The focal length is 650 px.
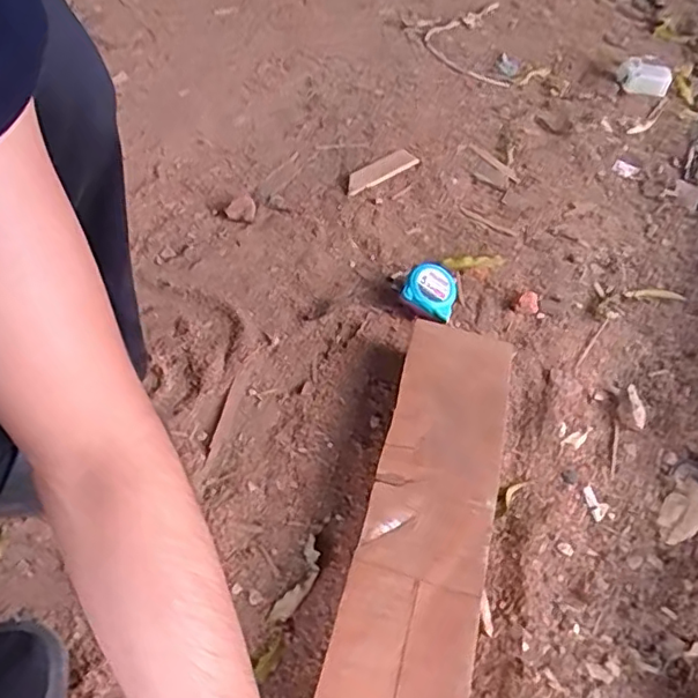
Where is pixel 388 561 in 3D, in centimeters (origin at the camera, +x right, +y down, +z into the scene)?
(3.4, 18.2, 55.5)

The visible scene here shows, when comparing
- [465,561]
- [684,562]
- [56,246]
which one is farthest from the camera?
[684,562]

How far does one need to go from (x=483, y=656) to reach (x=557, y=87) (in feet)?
3.30

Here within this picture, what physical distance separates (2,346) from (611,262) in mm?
816

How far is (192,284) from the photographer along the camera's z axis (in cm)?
81.5

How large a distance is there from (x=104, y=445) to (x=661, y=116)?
117.0 cm

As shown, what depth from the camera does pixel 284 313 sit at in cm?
79.4

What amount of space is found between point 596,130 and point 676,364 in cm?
50.3

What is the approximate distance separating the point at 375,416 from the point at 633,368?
1.111 feet

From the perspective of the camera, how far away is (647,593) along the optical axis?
2.059 feet

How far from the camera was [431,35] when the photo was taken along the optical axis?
4.231 feet

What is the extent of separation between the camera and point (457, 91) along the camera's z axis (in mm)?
1149

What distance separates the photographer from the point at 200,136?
1.02m

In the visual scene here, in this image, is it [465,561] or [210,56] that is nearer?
[465,561]

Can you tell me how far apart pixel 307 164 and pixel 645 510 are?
664 mm

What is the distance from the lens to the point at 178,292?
2.641ft

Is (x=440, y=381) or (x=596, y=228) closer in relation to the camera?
(x=440, y=381)

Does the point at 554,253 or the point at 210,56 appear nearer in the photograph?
the point at 554,253

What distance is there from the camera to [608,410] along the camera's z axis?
0.75 metres

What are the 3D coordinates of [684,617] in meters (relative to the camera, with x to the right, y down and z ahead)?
(0.323, 0.259, 0.621)

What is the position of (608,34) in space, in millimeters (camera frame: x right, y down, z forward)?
(553, -672, 1378)

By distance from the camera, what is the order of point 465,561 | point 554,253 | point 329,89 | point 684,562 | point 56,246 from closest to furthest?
point 56,246, point 465,561, point 684,562, point 554,253, point 329,89

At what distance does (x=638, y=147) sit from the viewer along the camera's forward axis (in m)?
1.11
